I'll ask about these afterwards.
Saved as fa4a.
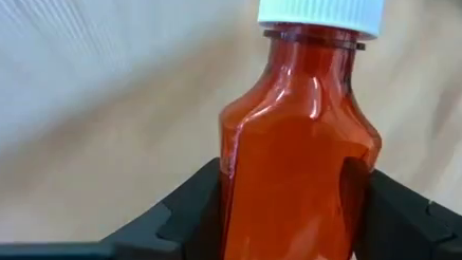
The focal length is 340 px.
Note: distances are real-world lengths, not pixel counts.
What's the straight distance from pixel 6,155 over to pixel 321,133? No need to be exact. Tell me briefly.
Best guess: 14 in.

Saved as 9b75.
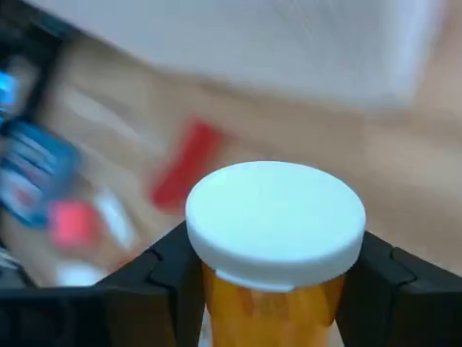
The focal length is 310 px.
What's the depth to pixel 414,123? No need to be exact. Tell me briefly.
Estimated at 10 in.

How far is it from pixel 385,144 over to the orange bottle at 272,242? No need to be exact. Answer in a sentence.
I get 9 in.

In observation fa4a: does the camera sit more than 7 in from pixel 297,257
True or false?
false

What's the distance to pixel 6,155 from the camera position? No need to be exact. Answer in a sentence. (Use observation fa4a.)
It's roughly 13 in from the lens.

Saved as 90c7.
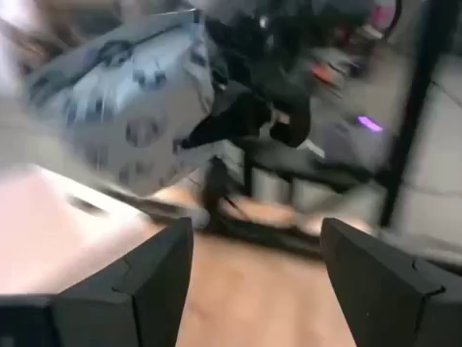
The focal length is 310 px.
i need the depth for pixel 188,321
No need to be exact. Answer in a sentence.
It's roughly 22 in from the lens.

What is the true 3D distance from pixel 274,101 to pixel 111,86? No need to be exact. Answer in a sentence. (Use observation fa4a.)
My estimate is 12 in.

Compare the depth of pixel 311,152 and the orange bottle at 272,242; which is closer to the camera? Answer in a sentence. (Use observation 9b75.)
It's the orange bottle at 272,242.

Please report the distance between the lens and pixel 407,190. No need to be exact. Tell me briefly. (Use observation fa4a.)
Roughly 3 in from the viewpoint.

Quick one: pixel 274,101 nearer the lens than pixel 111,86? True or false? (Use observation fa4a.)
true

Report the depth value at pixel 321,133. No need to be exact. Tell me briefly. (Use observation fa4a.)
Around 3 in.

